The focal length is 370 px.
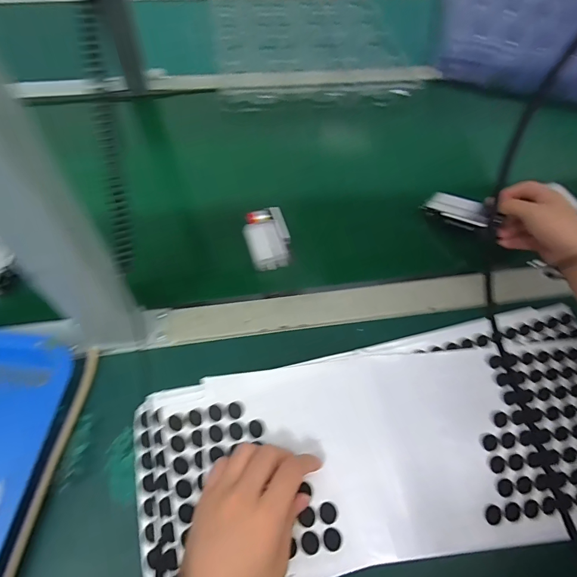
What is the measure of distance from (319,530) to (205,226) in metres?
0.68

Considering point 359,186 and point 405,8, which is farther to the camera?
point 405,8

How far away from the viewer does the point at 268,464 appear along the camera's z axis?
261mm

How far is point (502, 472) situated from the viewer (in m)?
0.30

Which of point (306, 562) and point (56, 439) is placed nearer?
point (306, 562)

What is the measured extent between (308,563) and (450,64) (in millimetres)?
762

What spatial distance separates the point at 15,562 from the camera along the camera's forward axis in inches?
10.72

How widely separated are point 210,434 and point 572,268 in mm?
373

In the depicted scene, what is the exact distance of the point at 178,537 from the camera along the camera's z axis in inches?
10.66

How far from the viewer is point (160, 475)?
29.1 cm

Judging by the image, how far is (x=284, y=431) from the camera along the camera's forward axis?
1.019 feet

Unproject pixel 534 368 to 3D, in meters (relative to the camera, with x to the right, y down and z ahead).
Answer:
(0.234, 0.076, 0.348)

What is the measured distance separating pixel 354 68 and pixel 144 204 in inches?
19.64

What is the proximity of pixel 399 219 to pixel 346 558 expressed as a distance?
1.593 feet

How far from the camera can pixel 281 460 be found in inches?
10.51

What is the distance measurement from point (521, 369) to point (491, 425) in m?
0.07

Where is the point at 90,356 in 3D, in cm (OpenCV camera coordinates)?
(-19.0, 6.5, 35.2)

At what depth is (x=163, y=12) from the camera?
0.68 meters

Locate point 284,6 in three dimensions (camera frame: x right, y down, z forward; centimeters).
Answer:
(-0.9, -58.7, 76.4)

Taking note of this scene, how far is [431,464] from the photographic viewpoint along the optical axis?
306mm

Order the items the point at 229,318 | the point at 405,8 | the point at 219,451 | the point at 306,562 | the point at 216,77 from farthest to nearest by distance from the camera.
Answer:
1. the point at 405,8
2. the point at 216,77
3. the point at 229,318
4. the point at 219,451
5. the point at 306,562

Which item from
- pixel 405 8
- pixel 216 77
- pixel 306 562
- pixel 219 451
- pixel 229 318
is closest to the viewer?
pixel 306 562
